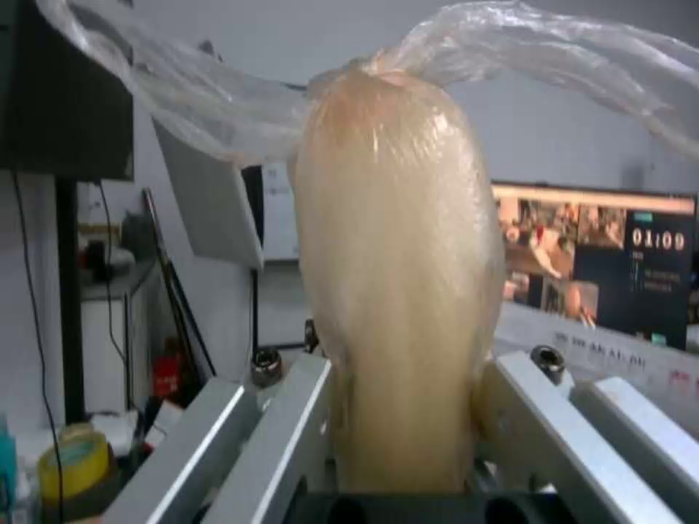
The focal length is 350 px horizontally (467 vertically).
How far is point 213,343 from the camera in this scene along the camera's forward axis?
8.777ft

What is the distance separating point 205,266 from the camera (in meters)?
2.57

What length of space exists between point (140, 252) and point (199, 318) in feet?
1.94

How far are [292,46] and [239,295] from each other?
1.42m

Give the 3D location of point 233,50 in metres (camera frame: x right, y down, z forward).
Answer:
(-0.804, -1.074, 2.371)

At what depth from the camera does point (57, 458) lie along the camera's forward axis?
78.0 cm

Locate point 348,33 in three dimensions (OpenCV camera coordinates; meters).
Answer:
(-0.030, -1.260, 2.587)

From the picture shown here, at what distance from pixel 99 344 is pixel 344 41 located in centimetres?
210.7

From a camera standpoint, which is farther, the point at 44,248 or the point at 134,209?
the point at 134,209

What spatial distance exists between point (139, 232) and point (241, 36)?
117.7 centimetres

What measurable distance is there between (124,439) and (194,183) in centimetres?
80.7

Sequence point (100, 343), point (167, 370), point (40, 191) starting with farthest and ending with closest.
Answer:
point (167, 370) > point (100, 343) > point (40, 191)

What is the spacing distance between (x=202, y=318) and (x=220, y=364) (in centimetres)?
30.3

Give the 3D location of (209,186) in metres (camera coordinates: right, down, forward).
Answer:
(-0.596, -0.237, 1.468)

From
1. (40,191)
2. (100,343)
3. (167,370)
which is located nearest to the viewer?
(40,191)

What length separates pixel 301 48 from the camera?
2504 millimetres

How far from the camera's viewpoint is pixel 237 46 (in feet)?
7.79

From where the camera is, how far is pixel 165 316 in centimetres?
248.4

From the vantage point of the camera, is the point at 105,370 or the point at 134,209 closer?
the point at 105,370

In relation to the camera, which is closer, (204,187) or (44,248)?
(44,248)

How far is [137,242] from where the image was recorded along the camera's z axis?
7.151 ft

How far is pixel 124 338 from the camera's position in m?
1.54

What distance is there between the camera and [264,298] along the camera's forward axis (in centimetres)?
276.4
